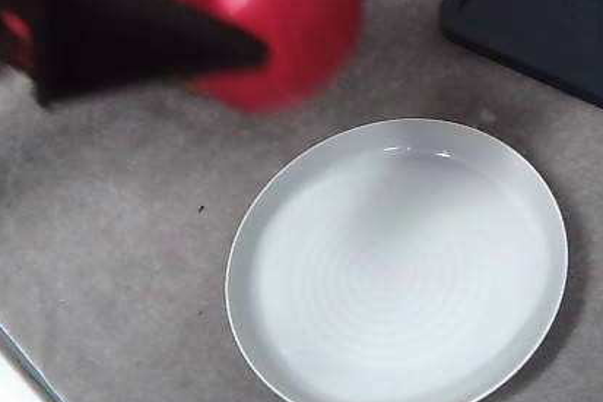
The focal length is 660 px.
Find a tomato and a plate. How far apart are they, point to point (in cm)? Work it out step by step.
Tomato: at (279, 15), depth ≈ 23.6 cm
Plate: at (270, 344), depth ≈ 37.9 cm
Gap in the image plane ≈ 12.8 cm
Depth gap = 37.9 − 23.6 = 14.3 cm
Straight-line distance = √(gap in the image plane² + depth gap²) = √(12.8² + 14.3²) = 19.2 cm
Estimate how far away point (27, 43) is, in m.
0.243
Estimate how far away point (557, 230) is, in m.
0.340
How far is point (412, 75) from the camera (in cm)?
42.5
